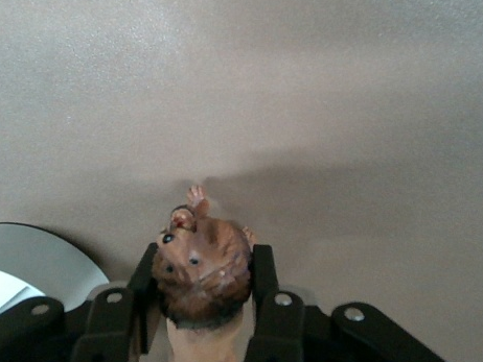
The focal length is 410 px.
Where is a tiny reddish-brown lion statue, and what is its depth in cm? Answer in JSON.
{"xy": [202, 270], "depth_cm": 12.0}
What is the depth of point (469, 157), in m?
0.186
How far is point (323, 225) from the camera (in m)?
0.199
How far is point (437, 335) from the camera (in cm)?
21.1
